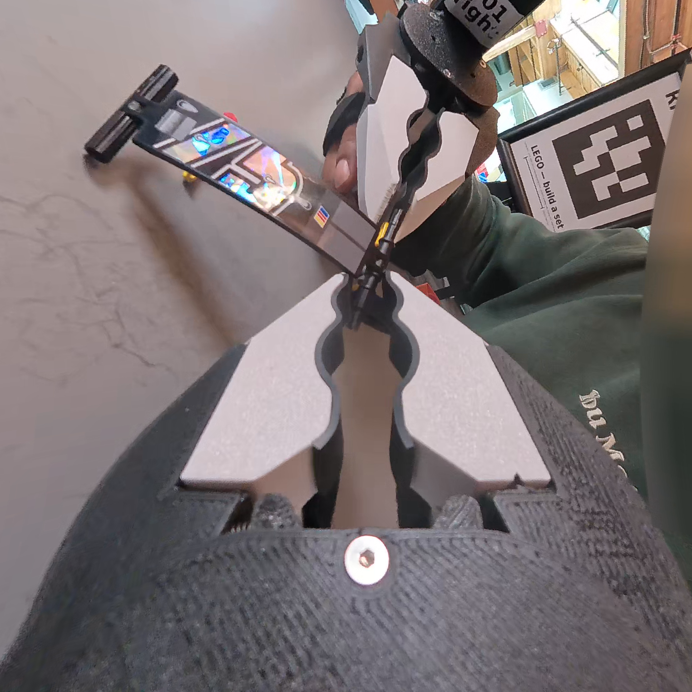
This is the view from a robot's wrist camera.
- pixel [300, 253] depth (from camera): 0.208 m
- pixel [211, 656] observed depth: 0.047 m
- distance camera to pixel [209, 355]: 0.137 m
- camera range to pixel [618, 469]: 0.067 m
